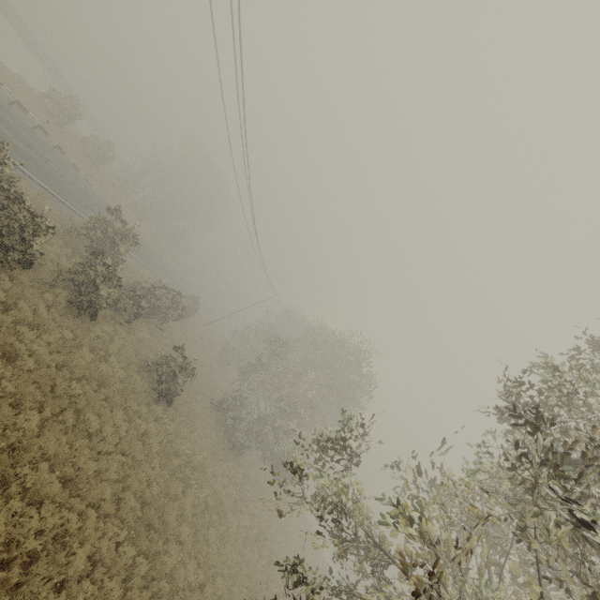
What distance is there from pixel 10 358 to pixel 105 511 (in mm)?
5599

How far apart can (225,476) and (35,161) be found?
78.0 ft

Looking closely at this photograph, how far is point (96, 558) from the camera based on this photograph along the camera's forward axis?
8211 mm

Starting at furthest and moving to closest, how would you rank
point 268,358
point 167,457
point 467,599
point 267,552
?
point 268,358 > point 267,552 > point 167,457 > point 467,599

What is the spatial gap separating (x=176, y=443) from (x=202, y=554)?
5.28 m

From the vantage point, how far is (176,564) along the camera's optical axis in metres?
10.6

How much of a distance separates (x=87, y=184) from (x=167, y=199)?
82.9 feet

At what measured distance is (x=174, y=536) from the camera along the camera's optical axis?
1128 centimetres

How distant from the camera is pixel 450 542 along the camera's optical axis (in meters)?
4.51

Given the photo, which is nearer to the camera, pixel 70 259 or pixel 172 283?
pixel 70 259

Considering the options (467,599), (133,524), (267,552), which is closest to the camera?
(467,599)

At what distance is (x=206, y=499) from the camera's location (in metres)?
15.5

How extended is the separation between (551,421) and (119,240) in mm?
21388

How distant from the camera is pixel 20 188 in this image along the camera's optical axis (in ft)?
49.6

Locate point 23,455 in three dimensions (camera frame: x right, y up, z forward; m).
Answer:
(-7.10, -3.99, 7.71)

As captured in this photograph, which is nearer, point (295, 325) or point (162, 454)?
point (162, 454)

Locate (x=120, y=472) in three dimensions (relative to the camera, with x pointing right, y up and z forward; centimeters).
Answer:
(-664, -636, 1109)

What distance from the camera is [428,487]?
20.5ft

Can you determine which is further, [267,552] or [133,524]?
[267,552]

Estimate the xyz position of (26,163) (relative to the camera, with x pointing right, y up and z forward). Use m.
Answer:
(-16.04, 8.01, 17.61)

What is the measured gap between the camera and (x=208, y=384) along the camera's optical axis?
96.8 ft
